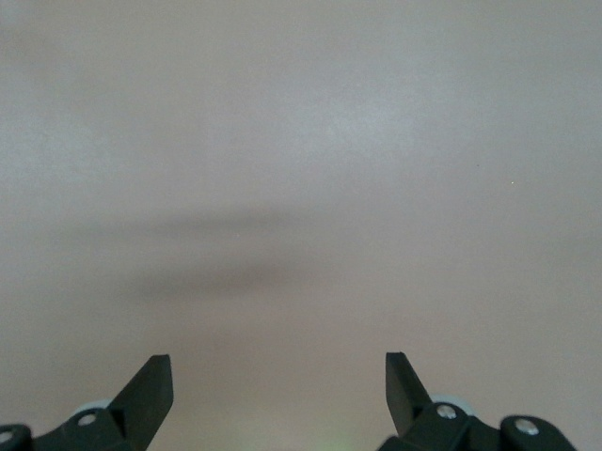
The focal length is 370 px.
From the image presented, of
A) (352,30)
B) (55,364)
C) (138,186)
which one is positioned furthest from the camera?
(55,364)

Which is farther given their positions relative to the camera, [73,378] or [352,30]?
[73,378]

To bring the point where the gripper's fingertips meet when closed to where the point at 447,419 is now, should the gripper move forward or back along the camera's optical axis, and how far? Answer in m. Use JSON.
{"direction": "back", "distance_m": 0.063}

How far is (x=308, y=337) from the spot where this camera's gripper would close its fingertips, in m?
0.50

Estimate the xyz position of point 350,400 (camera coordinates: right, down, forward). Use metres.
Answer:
(0.087, 0.321, 0.668)

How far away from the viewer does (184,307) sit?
63.5 cm

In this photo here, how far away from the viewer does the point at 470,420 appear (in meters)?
0.10

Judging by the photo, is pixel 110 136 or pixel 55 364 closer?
pixel 110 136

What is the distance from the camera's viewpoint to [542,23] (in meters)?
0.55

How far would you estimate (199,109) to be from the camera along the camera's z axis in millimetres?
576

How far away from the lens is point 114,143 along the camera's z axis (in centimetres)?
58.5

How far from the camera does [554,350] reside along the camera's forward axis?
65.1 centimetres

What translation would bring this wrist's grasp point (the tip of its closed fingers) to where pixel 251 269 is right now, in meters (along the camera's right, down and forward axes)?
(-0.078, 0.012, 0.459)

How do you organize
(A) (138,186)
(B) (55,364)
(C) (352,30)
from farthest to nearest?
(B) (55,364), (A) (138,186), (C) (352,30)

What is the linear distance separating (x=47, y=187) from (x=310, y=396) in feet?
1.91

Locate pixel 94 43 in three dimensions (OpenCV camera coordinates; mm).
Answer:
(-324, -284, 558)

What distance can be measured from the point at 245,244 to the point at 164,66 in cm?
31.0

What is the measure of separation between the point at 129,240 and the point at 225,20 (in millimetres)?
386

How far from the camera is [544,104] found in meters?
0.58

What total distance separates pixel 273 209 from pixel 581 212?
518mm

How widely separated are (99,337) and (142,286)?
129 millimetres

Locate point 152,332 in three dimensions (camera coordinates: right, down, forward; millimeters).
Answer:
(-267, 187, 642)

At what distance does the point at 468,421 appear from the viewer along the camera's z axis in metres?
0.10

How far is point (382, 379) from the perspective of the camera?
2.166 ft

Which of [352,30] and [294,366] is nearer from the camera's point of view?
[352,30]

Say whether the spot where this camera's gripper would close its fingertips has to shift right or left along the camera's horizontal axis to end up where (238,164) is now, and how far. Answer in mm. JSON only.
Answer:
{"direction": "left", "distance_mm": 95}

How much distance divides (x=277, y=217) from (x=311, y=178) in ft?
0.28
